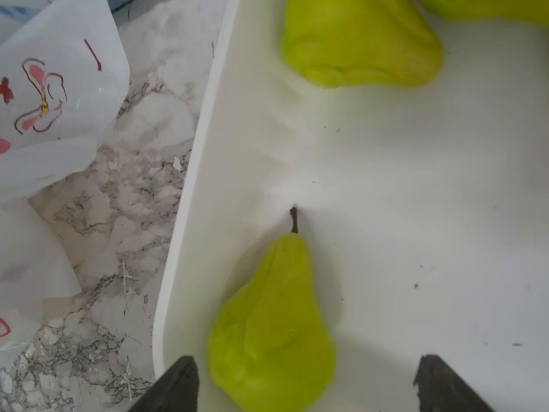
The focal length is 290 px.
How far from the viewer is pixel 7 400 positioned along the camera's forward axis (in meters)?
0.378

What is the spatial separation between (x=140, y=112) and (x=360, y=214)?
0.736 feet

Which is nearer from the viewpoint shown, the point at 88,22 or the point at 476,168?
the point at 476,168

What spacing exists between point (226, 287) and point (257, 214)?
0.049m

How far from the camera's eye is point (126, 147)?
0.958 ft

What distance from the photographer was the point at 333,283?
186 millimetres

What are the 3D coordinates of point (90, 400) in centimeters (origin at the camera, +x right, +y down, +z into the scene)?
(-17.9, 17.9, 30.2)

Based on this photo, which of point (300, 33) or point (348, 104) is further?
point (348, 104)

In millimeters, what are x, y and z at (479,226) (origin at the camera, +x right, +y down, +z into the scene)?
(109, 10, 145)

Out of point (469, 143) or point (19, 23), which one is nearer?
point (469, 143)

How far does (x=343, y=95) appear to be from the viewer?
0.188 m

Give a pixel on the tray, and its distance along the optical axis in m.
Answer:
(467, 220), 0.148 m

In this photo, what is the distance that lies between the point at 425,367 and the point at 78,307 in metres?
0.340

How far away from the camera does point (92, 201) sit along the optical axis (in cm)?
31.4

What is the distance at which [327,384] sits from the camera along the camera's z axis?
0.493 feet

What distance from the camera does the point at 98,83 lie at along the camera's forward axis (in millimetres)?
257

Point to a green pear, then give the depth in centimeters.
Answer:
(274,339), 14.7 centimeters

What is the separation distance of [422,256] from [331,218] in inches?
2.32

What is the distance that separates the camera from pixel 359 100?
18.3 centimetres
